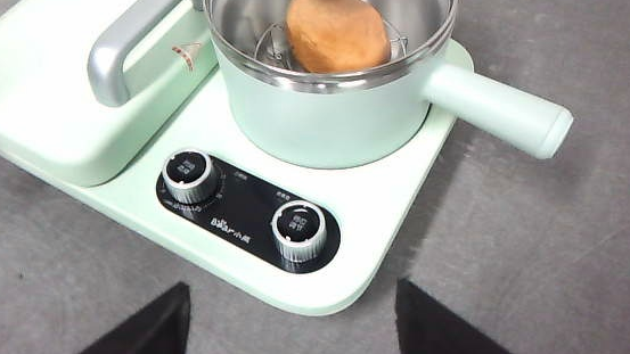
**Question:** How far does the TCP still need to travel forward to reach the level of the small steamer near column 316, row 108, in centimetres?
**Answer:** The small steamer near column 316, row 108 is 19.0 centimetres ahead.

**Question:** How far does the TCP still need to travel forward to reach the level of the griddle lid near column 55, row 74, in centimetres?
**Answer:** The griddle lid near column 55, row 74 is 27.0 centimetres ahead.

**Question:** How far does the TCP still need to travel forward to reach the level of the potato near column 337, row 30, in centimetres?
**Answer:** The potato near column 337, row 30 is 22.1 centimetres ahead.

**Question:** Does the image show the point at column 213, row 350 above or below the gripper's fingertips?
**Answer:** In the image, the point at column 213, row 350 is below the gripper's fingertips.

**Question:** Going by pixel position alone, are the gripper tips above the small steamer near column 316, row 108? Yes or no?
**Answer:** No.

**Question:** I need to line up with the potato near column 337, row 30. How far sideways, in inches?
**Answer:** Just about 1.1 inches to the right.

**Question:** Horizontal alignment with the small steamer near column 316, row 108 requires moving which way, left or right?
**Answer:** Right.

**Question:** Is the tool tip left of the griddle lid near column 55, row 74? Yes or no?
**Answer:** No.

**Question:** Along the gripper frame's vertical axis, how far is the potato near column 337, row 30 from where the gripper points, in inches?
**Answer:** You'd move 1.6 inches up.

